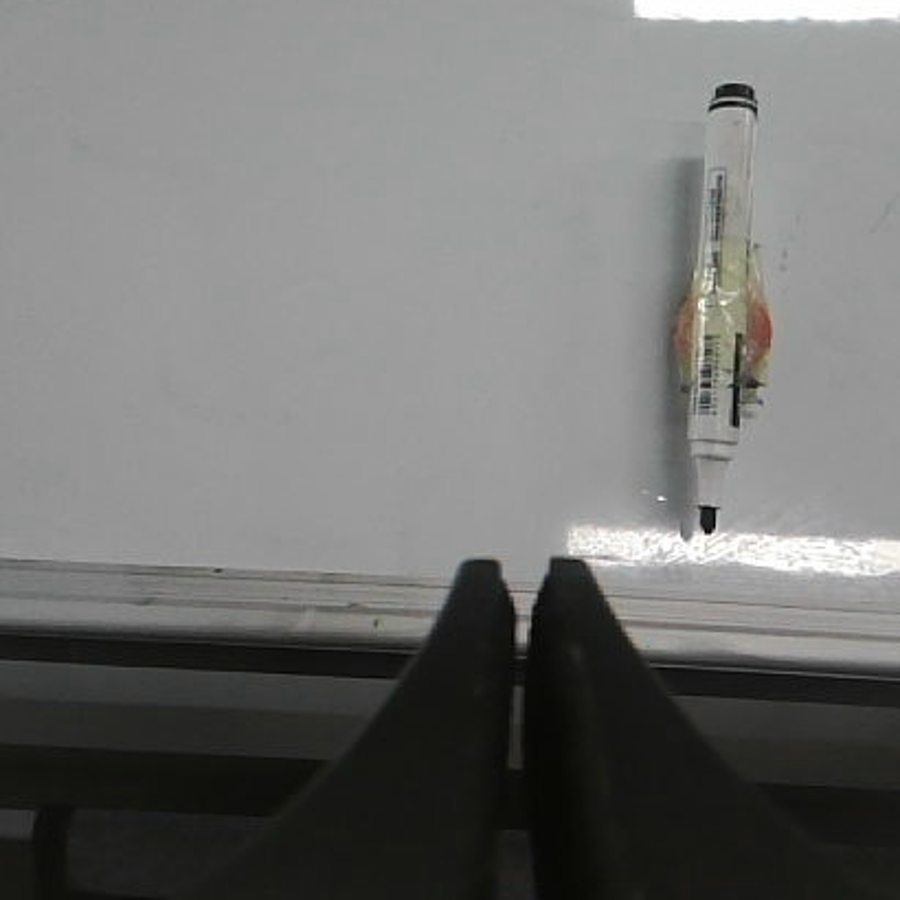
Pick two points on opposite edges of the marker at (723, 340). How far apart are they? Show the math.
Real size ~ 12.1 cm
Endpoints: (723, 86), (723, 486)
Size in the image = 486 - 86 = 400 px
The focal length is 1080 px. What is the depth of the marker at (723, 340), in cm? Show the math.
Distance = focal length * real size / size in the image = 1080 * 12.1 / 400 = 32.7 cm
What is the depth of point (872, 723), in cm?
32.7
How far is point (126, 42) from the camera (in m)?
0.36
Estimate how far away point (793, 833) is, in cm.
6.8
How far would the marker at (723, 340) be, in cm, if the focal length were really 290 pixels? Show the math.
Distance = focal length * real size / size in the image = 290 * 12.1 / 400 = 8.8 cm
